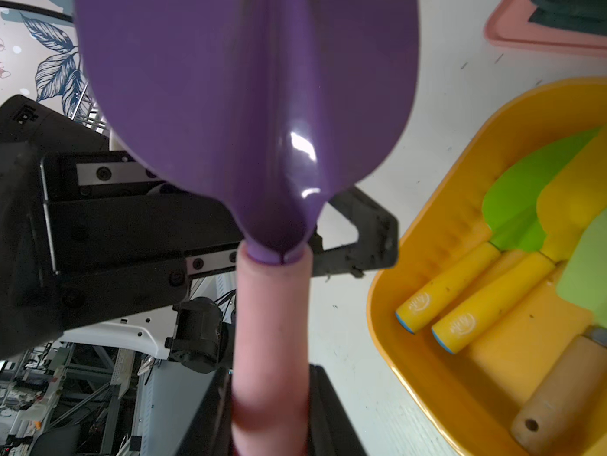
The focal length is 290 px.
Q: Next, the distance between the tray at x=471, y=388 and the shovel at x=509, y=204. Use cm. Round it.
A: 15cm
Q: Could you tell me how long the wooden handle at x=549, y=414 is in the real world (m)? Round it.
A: 0.08m
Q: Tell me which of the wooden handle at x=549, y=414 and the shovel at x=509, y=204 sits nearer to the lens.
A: The wooden handle
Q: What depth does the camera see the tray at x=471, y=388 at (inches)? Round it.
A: 9in
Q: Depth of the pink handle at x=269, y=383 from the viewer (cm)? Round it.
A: 7cm
